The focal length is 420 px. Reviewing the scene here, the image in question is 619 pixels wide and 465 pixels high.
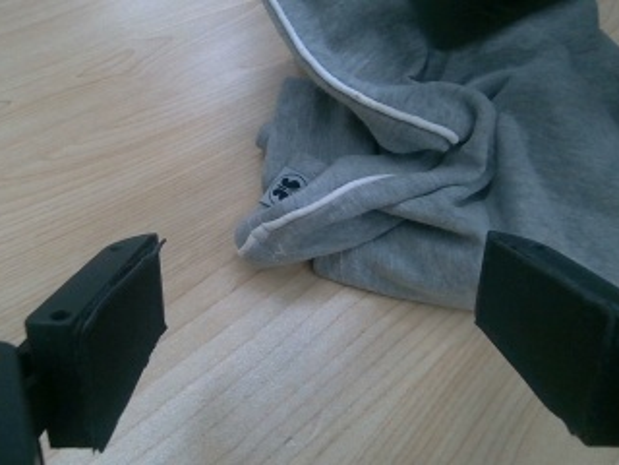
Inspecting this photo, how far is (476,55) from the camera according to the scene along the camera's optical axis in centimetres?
23.5

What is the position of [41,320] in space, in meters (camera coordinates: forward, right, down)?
(0.061, -0.041, 0.014)

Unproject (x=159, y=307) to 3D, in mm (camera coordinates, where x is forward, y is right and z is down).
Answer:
(93, -34, 17)

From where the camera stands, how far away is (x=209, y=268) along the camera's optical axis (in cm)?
17.1

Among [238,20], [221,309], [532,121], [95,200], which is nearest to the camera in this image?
[221,309]

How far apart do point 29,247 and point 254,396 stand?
0.11 m

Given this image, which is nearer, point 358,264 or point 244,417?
point 244,417

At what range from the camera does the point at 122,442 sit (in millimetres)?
133

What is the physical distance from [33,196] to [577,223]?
0.24m

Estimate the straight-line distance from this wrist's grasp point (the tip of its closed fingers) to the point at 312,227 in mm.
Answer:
44

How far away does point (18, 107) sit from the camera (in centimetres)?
20.8

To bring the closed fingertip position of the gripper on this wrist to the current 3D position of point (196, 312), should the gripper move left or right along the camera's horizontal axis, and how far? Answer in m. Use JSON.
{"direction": "left", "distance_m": 0.045}

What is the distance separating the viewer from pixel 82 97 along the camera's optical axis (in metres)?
0.22

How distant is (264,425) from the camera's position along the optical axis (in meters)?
0.14

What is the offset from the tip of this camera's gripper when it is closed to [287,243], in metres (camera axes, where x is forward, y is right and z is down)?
(0.046, -0.010, -0.003)

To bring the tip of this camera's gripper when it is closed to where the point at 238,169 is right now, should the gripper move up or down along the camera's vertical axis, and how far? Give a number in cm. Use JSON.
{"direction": "up", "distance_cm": 3.8}

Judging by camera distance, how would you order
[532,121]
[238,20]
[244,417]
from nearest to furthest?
[244,417], [532,121], [238,20]

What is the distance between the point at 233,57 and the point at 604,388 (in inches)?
9.37

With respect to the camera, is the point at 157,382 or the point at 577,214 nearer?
the point at 157,382

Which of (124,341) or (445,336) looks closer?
(124,341)

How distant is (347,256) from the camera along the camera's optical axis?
0.555 feet

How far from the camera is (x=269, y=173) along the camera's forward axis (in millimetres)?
189

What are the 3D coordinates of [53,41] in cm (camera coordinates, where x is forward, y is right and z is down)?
(24.0, -15.5, -11.5)

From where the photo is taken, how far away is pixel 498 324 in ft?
0.31

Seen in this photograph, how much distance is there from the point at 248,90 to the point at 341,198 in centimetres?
11.2

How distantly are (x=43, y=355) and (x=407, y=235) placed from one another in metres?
0.14

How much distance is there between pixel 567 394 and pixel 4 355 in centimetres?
9.2
